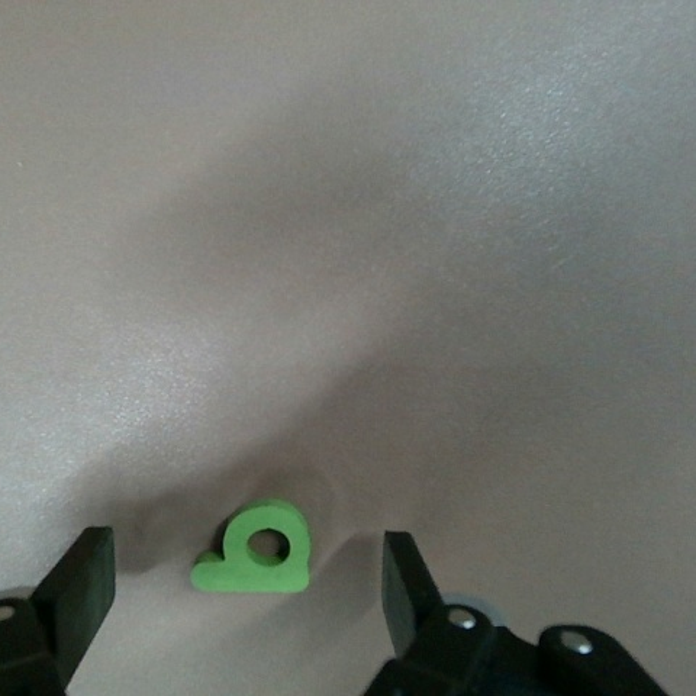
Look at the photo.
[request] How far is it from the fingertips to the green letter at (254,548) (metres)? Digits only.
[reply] 0.008
